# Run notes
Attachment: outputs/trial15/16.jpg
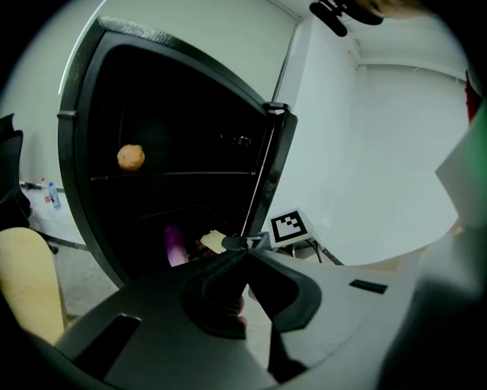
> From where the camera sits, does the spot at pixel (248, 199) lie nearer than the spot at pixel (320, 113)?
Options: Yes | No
Yes
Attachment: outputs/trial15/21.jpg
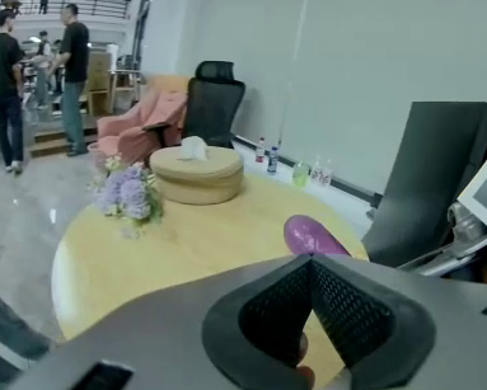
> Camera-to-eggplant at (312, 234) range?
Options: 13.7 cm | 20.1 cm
20.1 cm
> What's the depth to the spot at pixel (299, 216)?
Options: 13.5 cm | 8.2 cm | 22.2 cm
22.2 cm
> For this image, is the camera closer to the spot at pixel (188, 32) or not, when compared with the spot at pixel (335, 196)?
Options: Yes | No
No
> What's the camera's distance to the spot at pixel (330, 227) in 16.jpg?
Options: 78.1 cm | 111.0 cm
78.1 cm
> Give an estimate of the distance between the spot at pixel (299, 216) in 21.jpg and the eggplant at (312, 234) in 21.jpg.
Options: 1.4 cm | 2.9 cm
2.9 cm
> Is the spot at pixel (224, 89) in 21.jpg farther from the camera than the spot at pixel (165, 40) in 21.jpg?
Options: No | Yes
No
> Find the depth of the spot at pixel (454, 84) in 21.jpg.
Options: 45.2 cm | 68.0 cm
45.2 cm
